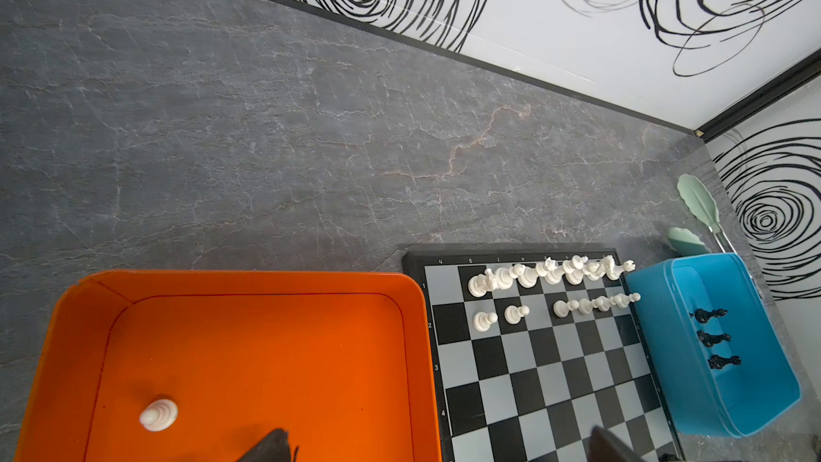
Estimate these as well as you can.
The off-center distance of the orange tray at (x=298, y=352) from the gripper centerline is 10.0 cm to the left.
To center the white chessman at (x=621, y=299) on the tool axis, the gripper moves 20.9 cm to the right and 10.9 cm down.
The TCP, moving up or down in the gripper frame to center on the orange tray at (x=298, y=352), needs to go 6.7 cm down.
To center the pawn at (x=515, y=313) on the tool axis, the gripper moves 6.9 cm to the right and 7.9 cm down.
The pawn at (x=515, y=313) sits 20.4 cm from the gripper's fingertips.
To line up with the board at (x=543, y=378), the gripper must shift right.
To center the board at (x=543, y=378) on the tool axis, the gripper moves 9.6 cm to the right and 13.0 cm down.
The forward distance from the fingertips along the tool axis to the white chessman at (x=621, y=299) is 24.1 cm.
